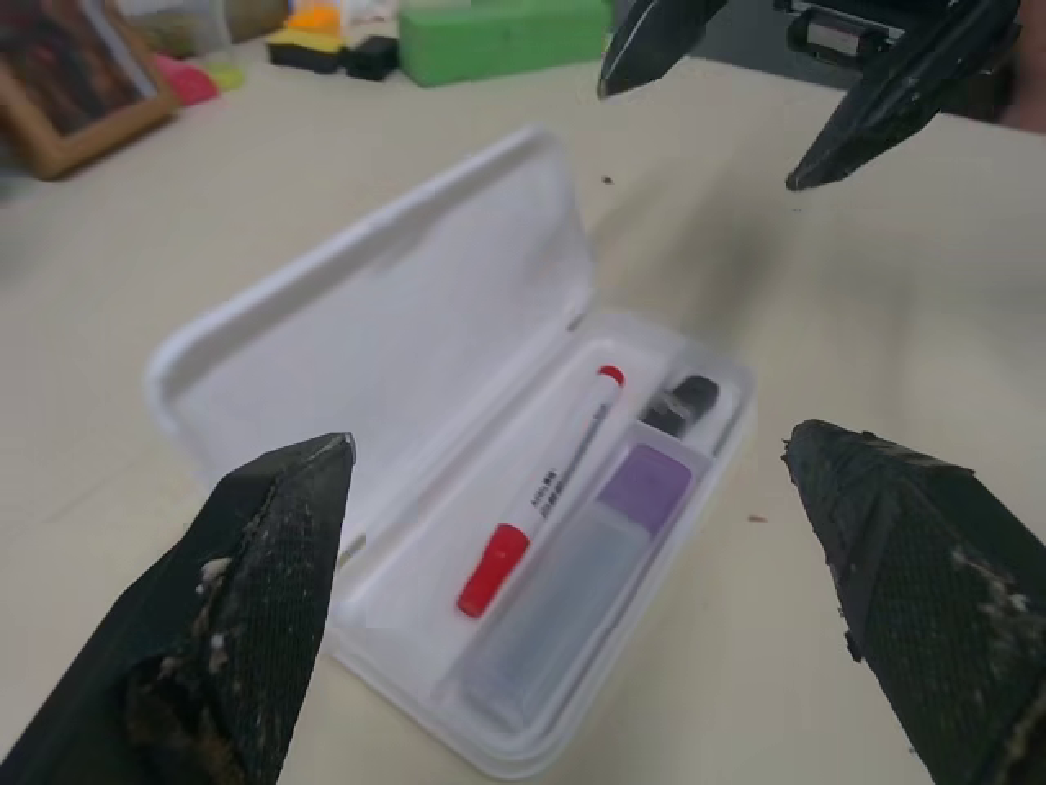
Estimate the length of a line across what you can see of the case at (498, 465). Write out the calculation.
Physical size ≈ 16.3 cm
Edges: (318, 247), (633, 627)
Apparent size = √((633 - 318)² + (627 - 247)²) = 494 px
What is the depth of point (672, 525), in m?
0.236
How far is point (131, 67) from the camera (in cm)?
49.9
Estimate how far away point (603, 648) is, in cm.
21.8
